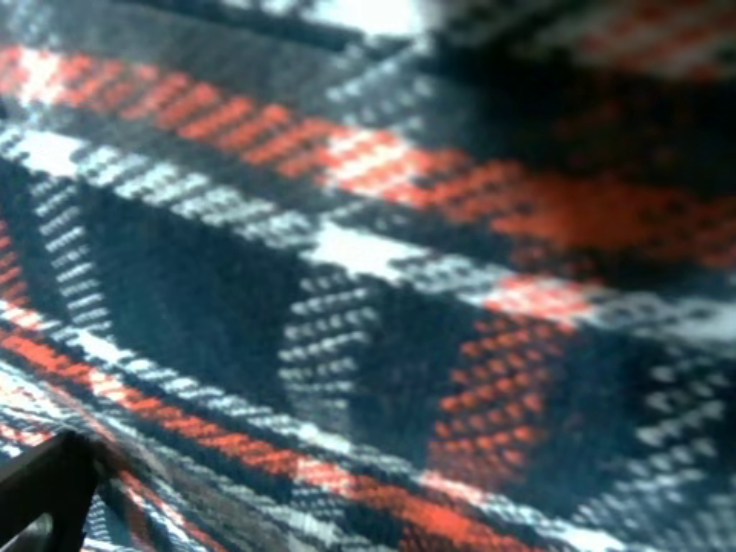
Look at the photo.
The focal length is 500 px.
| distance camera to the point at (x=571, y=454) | 51 millimeters |
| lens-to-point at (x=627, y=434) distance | 49 millimeters |
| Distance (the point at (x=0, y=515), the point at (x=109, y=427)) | 18 millimeters |
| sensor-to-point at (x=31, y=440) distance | 92 millimeters |
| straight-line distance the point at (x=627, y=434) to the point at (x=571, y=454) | 6 millimeters |
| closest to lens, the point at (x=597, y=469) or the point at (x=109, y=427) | the point at (x=597, y=469) |
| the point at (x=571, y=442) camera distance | 51 millimeters |
